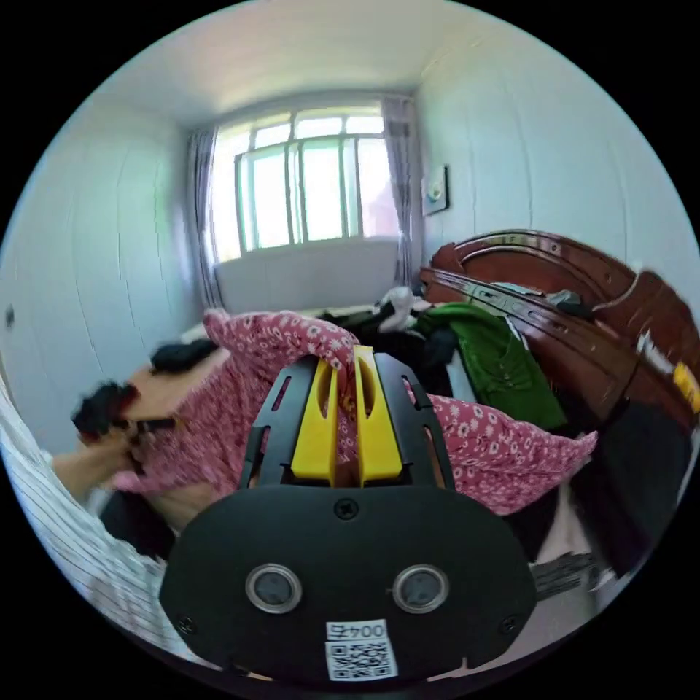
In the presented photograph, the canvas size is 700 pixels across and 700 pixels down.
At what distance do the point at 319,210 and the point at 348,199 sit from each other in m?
0.382

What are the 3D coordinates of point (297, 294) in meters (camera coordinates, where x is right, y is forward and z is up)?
(-0.739, 2.590, 0.846)

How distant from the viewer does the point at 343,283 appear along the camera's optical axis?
2554 millimetres

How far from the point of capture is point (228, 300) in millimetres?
2576

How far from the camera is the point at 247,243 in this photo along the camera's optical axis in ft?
7.691

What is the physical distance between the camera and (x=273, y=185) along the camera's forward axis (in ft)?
6.532

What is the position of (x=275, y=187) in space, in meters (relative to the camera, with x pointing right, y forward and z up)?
(-1.005, 2.001, 2.212)

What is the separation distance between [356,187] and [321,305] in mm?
1600

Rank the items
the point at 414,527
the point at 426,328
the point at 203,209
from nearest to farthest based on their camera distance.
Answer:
the point at 414,527 < the point at 426,328 < the point at 203,209

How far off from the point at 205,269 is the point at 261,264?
850mm

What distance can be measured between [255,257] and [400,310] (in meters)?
2.425

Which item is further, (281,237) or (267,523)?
(281,237)

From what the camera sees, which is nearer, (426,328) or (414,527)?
(414,527)

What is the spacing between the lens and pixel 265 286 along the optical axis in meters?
2.527

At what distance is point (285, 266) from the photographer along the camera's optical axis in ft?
7.980

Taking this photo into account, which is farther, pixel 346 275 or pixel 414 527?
pixel 346 275

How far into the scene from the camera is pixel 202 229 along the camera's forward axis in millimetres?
2030

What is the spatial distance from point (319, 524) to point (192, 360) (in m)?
1.550

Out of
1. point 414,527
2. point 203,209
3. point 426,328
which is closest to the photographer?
point 414,527

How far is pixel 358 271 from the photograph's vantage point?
8.183 feet

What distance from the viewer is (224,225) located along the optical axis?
85.26 inches

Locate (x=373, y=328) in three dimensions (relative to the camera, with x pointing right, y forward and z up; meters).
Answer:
(0.086, 0.830, 0.121)

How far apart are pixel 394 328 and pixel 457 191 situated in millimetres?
1636
